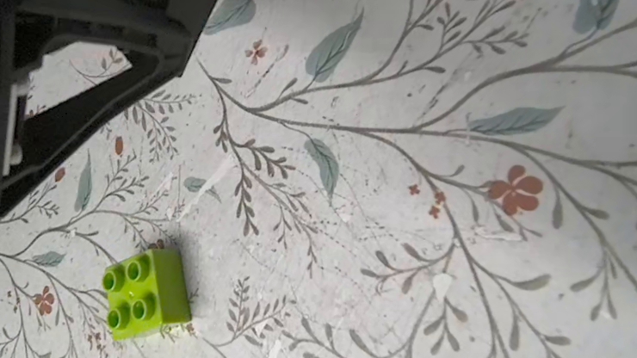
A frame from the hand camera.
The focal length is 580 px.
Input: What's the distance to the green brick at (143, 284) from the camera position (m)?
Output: 0.259
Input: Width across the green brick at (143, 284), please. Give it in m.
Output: 0.036
